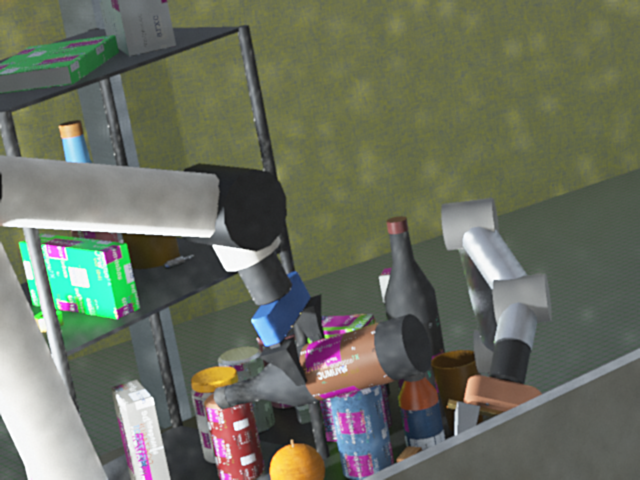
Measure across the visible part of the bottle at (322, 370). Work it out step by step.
Real span ≈ 7.5 cm
Opposite edges: (314, 342), (330, 398)
Span in pixels = √((330 - 314)² + (398 - 342)²) = 58 px
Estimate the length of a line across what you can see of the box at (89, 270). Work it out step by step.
Real span ≈ 9.8 cm
Opposite edges: (84, 312), (93, 240)
Span in pixels = √((93 - 84)² + (312 - 240)²) = 73 px
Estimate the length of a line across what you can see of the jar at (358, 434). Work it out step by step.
Real span ≈ 6.9 cm
Opposite edges: (337, 438), (387, 429)
Span in pixels = √((387 - 337)² + (438 - 429)²) = 51 px
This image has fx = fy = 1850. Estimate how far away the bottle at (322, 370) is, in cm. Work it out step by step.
Depth = focal length × real span / span in pixels = 1850 × 7.5 / 58 = 239.2 cm
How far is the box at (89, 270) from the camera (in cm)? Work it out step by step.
Depth = focal length × real span / span in pixels = 1850 × 9.8 / 73 = 248.4 cm
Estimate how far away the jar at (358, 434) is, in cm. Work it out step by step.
Depth = focal length × real span / span in pixels = 1850 × 6.9 / 51 = 250.3 cm
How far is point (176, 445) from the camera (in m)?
2.786
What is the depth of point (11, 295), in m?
2.024
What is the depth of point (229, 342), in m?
5.512
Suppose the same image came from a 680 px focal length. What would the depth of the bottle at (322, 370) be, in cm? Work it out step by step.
Depth = focal length × real span / span in pixels = 680 × 7.5 / 58 = 87.9 cm
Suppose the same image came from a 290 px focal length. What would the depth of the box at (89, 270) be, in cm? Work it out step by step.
Depth = focal length × real span / span in pixels = 290 × 9.8 / 73 = 38.9 cm
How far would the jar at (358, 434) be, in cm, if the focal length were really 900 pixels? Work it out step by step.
Depth = focal length × real span / span in pixels = 900 × 6.9 / 51 = 121.8 cm
